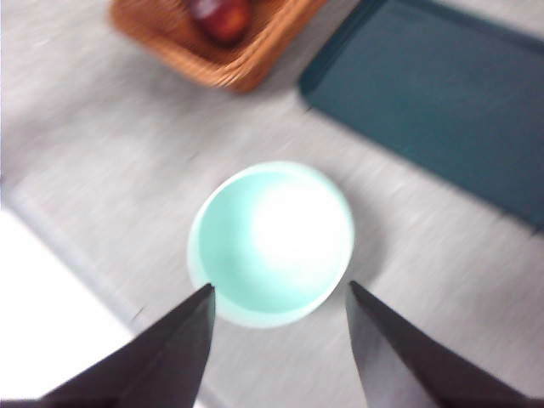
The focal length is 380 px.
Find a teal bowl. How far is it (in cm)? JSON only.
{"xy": [270, 237], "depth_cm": 34.0}
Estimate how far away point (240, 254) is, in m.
0.328
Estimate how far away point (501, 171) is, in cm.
30.7
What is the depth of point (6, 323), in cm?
37.2
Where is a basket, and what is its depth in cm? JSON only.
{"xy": [161, 25], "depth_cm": 43.6}
